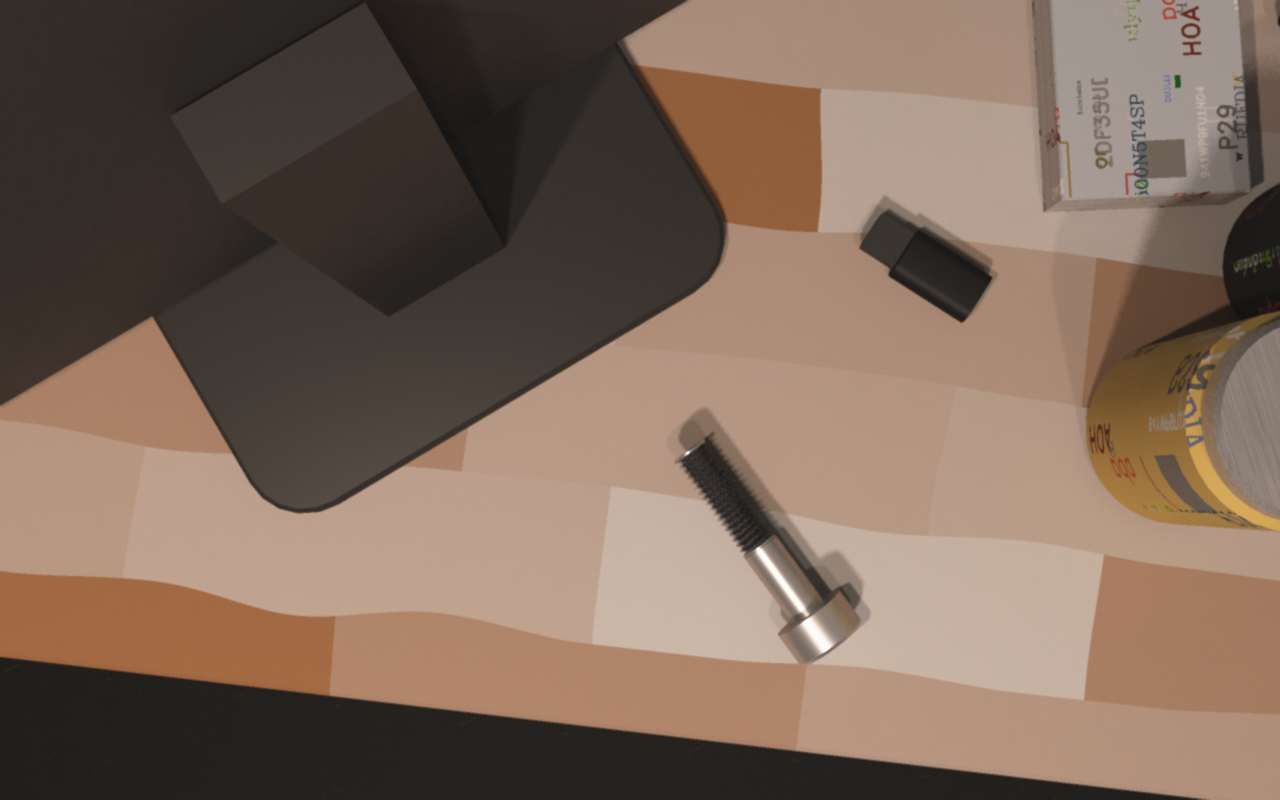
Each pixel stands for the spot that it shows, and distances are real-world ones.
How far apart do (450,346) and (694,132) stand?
134mm

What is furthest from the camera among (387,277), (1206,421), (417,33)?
(387,277)

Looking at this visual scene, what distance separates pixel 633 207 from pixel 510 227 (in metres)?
0.05

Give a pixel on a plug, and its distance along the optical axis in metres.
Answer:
(926, 267), 0.670 metres

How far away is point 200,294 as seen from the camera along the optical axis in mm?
674

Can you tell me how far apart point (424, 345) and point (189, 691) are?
0.84 m

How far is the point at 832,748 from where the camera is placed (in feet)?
2.21

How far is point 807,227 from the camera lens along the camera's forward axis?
685 mm

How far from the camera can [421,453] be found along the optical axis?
67.2 cm

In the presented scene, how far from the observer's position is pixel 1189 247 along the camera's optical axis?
26.97 inches

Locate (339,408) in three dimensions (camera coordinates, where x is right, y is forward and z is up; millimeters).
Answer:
(-121, 671, -3)

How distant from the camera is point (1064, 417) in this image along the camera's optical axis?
681mm

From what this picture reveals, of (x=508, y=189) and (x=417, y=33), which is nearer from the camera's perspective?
(x=417, y=33)

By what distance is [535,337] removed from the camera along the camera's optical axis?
67.3cm

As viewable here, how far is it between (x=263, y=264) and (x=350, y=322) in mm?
43

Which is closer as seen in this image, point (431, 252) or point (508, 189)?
point (431, 252)

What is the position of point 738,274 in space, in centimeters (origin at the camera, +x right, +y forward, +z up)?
(4.1, 68.4, 5.2)

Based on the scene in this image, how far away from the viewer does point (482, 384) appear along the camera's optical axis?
672 mm
